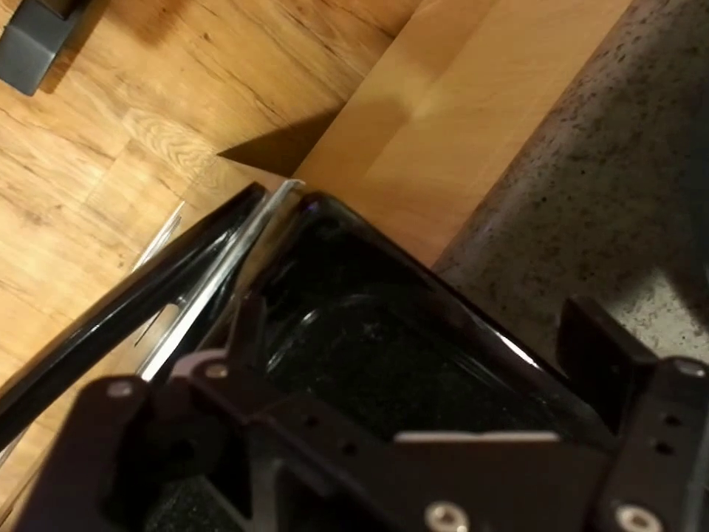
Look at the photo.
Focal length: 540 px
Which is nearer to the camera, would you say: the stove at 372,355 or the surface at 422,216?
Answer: stove at 372,355
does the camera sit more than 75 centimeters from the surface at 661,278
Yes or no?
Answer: No.
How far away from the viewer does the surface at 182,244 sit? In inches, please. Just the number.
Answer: 10.5
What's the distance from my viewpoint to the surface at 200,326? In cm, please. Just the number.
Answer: 25.0
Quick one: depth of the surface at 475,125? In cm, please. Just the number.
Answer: 46.9
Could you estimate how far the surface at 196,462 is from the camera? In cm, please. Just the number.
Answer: 11.3
